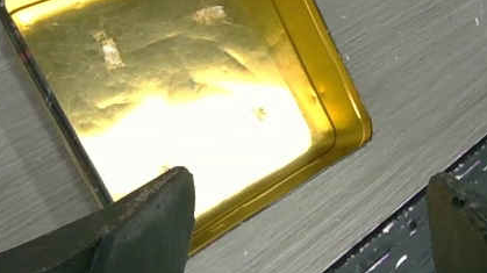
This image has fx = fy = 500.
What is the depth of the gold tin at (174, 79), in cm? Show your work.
Physical size ≈ 17.6 cm
Opposite edges: (64, 139), (315, 4)
Apparent size = √((315 - 64)² + (139 - 4)²) = 285 px
Distance = focal length · physical size / apparent size = 500 · 17.6 / 285 = 30.9 cm
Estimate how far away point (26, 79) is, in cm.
29.0
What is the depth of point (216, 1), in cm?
35.0
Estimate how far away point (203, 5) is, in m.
0.345
